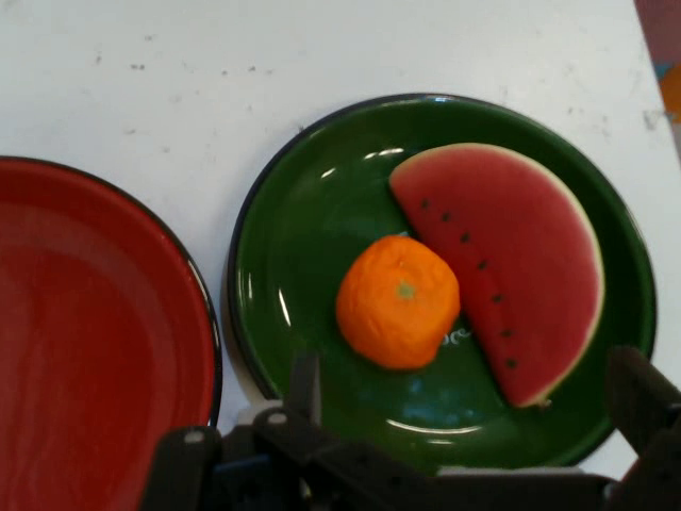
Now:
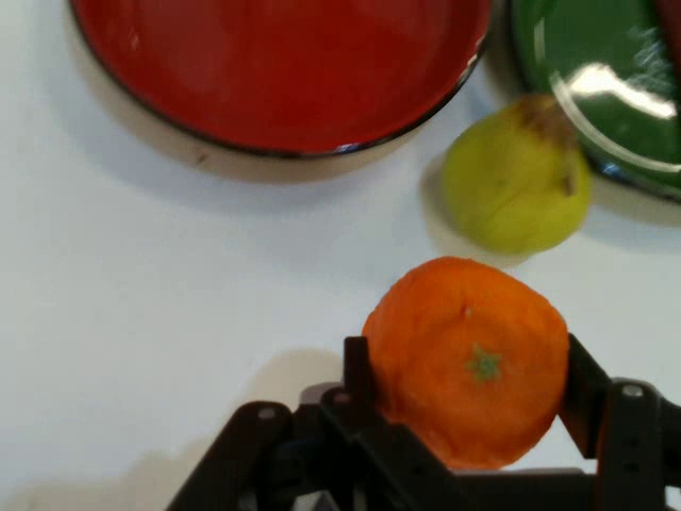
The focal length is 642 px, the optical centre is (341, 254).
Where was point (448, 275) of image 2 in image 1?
moved
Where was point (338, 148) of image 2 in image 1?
out of view
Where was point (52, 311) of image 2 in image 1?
out of view
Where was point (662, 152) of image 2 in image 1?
[473, 405]
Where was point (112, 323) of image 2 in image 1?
out of view
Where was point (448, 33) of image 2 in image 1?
[177, 372]
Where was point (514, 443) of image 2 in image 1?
moved
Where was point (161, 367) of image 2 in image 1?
out of view
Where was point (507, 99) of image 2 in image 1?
hidden
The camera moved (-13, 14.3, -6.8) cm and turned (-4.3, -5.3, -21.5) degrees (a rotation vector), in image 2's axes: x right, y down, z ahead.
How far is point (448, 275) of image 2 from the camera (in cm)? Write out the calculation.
Match in image 1: it moved, so can't triangulate
Estimated depth ≈ 17.3 cm
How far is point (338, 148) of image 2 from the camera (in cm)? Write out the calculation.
Match in image 1: out of view, so can't triangulate
Estimated depth ≈ 35.2 cm
